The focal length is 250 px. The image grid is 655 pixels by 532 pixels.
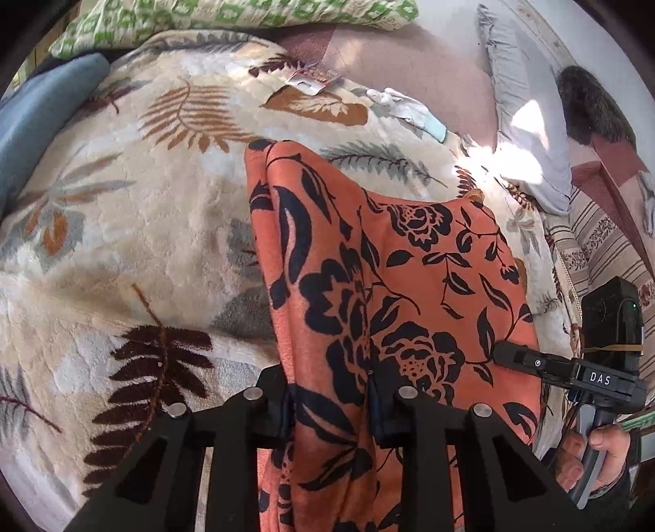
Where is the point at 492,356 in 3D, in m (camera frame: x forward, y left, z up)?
(0.152, -0.124, -0.056)

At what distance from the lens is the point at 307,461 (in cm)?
7.0

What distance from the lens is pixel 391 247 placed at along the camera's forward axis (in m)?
0.169

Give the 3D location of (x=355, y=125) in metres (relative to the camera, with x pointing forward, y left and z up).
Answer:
(0.300, -0.040, 0.217)

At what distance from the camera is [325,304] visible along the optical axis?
0.285ft

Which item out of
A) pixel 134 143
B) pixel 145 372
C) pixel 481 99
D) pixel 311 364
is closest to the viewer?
pixel 311 364

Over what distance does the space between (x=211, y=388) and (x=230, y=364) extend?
0.019 metres

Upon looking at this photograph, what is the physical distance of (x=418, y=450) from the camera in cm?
5.3

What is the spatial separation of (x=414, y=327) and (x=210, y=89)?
354 millimetres

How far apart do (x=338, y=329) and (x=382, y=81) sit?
1.669 ft

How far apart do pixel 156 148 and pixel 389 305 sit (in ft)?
0.794

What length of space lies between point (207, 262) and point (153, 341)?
0.065m

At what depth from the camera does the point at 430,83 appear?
36.7cm

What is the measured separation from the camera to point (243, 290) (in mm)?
161

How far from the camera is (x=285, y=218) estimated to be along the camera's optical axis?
0.308ft

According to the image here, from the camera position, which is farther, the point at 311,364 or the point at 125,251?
the point at 125,251

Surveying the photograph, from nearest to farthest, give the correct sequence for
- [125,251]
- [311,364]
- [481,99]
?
[311,364]
[125,251]
[481,99]

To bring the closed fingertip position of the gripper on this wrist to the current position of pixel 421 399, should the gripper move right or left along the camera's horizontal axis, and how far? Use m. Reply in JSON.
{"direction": "right", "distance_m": 0.033}

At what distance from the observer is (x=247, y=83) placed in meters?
0.254

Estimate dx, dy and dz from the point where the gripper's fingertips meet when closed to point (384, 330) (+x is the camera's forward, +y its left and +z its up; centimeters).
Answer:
(0.9, -3.3, 0.7)

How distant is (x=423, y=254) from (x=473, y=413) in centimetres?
13.0

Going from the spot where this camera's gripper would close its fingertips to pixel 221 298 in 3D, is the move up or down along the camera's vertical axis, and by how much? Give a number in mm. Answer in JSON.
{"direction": "up", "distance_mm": 24}

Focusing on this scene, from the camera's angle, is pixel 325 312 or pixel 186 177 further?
pixel 186 177

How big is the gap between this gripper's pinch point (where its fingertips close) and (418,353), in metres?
0.056

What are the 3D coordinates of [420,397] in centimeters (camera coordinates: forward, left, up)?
(7.5, -3.2, -4.0)

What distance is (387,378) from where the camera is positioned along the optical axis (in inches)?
3.54

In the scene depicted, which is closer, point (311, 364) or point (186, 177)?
point (311, 364)
